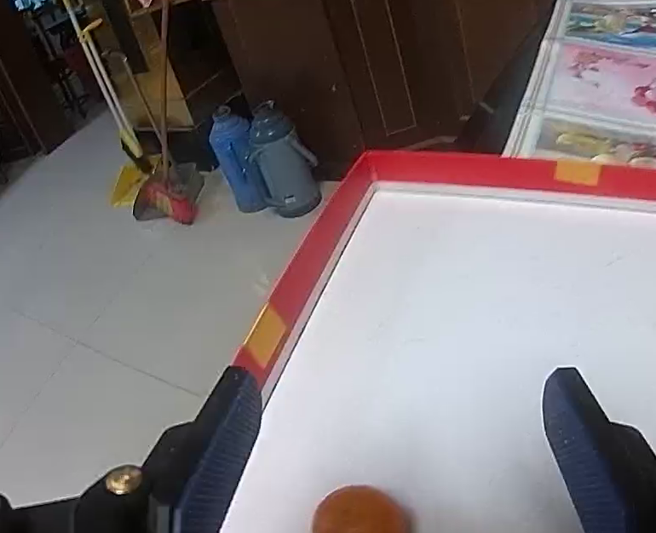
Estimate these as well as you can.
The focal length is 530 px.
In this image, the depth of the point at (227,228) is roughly 180.8 centimetres.
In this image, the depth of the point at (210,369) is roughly 135.2 centimetres.
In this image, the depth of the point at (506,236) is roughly 26.7 centimetres.
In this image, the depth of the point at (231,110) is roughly 181.4 centimetres.
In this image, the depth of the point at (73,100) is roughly 343.7 centimetres.
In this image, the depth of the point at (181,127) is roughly 205.8 centimetres.
